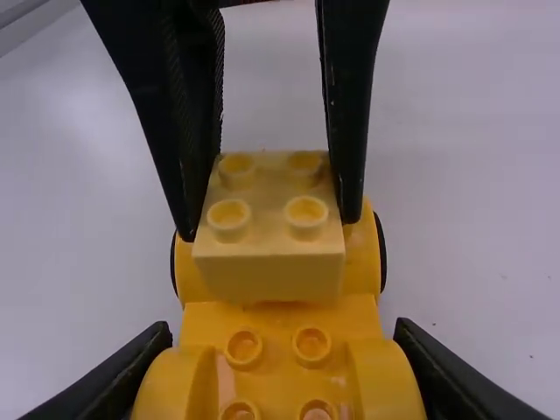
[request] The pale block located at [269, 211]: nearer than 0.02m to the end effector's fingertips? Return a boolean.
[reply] False
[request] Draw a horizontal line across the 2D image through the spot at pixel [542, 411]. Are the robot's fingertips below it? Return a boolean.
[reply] False
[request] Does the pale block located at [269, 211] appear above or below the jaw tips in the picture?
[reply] Above
